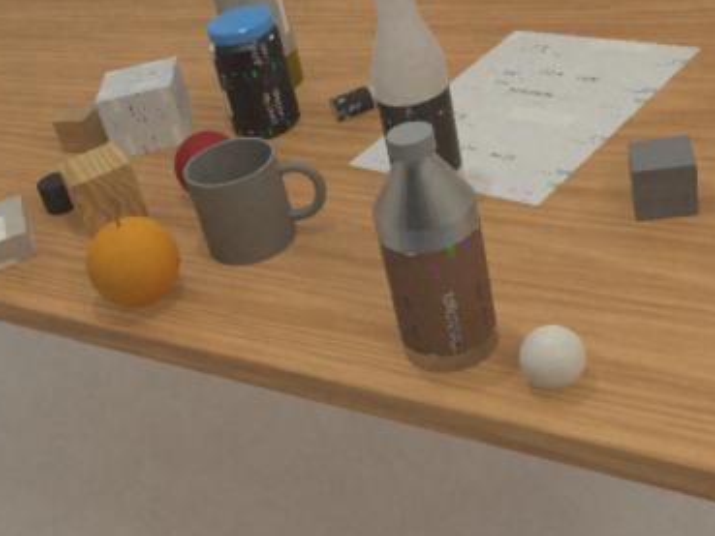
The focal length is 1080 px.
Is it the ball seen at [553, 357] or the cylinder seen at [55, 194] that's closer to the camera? Closer: the ball
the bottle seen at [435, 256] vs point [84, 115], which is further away Point [84, 115] is further away.
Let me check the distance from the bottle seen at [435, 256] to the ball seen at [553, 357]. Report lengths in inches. Close to 3.9 inches.
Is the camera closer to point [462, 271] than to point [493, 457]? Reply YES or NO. YES
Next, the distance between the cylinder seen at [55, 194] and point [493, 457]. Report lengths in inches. The distance is about 33.1 inches.
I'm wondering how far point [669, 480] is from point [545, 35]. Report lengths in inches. They're about 25.2 inches apart.
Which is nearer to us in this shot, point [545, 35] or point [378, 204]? Point [378, 204] is nearer the lens.
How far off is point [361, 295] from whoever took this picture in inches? The depth is 34.5 inches.
